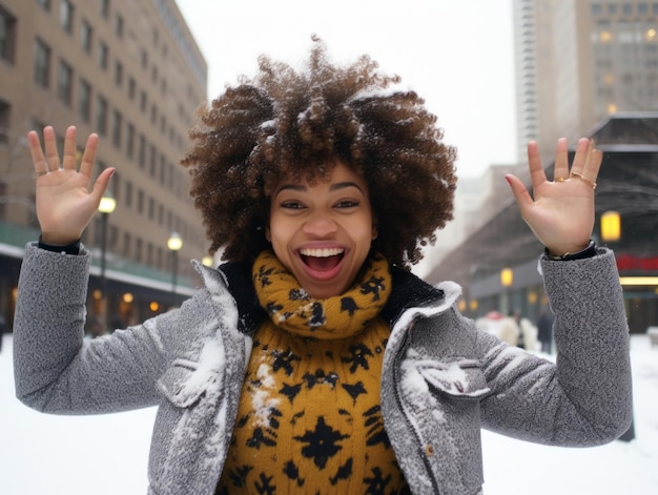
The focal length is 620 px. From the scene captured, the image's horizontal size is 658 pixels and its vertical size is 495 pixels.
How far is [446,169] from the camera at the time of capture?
2508 millimetres

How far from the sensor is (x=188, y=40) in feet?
207

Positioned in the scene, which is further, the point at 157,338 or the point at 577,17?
the point at 577,17

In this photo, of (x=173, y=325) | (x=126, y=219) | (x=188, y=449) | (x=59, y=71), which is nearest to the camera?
(x=188, y=449)

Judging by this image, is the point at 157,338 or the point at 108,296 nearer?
the point at 157,338

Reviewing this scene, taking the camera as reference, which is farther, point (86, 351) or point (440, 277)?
point (440, 277)

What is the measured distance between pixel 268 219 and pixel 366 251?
0.49 m

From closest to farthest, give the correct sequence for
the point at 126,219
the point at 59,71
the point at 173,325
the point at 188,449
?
the point at 188,449
the point at 173,325
the point at 59,71
the point at 126,219

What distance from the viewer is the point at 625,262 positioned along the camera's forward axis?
27578 millimetres

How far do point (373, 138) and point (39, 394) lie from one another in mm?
1450

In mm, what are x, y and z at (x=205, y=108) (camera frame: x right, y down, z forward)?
(-514, -577, 2584)

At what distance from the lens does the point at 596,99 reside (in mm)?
76312

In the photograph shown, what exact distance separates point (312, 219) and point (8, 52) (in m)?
30.5

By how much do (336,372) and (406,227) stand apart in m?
0.78

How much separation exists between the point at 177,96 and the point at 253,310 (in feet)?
193

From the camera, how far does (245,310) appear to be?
2141 millimetres

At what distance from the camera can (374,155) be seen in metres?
2.37

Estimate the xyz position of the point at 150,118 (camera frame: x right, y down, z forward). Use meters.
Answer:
(-14.21, -10.31, 49.53)

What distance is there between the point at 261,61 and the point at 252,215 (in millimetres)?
626

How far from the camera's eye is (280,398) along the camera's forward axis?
197 centimetres

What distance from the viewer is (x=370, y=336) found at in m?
2.13

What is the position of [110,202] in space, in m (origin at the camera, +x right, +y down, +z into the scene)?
(-5.44, -1.13, 15.49)

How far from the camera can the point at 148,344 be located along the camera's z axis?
210cm
